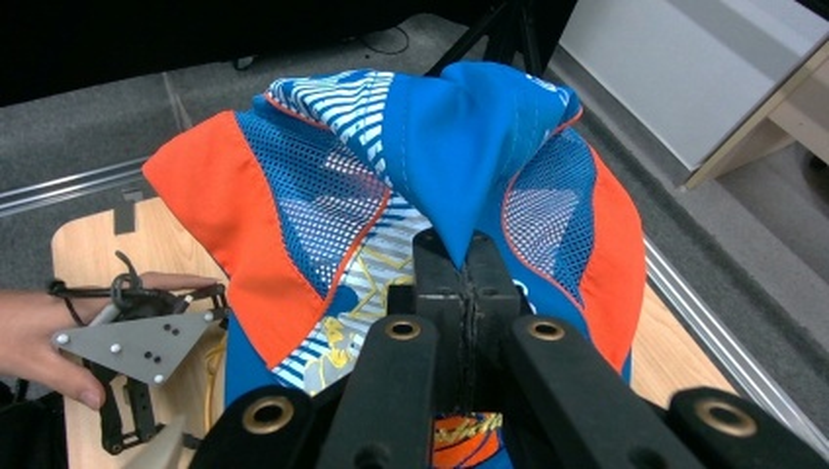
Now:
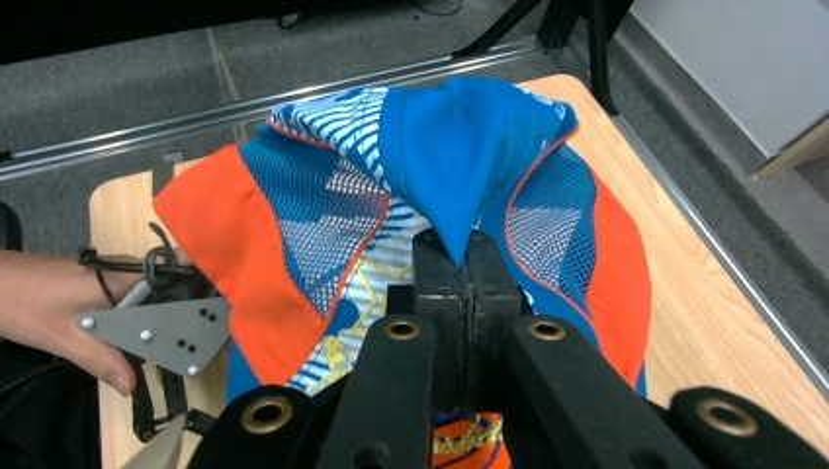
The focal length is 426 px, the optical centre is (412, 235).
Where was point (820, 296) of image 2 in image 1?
[746, 292]
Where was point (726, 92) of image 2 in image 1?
[650, 114]
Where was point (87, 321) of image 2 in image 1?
[62, 337]
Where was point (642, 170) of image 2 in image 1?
hidden
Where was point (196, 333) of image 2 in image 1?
[161, 345]
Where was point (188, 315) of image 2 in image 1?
[154, 330]
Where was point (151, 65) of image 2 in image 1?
[106, 110]
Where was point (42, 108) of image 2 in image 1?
out of view
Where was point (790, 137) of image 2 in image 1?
[707, 152]
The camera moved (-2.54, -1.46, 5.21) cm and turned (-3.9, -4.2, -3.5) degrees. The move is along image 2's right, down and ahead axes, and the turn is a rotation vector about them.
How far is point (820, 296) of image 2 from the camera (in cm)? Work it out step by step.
Same point in image 1: (746, 292)
Lens distortion: small
With the camera's turn undone = (746, 292) rotated by (3.9, 4.2, 3.5) degrees = (793, 288)
Parallax in x = 793 − 820 = -27 px
Pixels from centre = 793 − 412 = 381 px
Depth = (focal length × move right − pixels from centre × move ahead) ÷ parallax = (426 × (-2.54) − 381 × 5.21) ÷ (-27) = (-1082.04 − 1985.01) ÷ (-27) = -3067.05 ÷ (-27) = 113.6 cm
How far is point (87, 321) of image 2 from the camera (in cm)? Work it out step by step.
Same point in image 1: (62, 337)
Lens distortion: small
With the camera's turn undone = (62, 337) rotated by (3.9, 4.2, 3.5) degrees = (111, 283)
Parallax in y = 283 − 321 = -38 px
Pixels from centre = 283 − 235 = 48 px
Depth = (focal length × move down − pixels from centre × move ahead) ÷ parallax = (426 × (-1.46) − 48 × 5.21) ÷ (-38) = (-621.96 − 250.08) ÷ (-38) = -872.04 ÷ (-38) = 22.9 cm
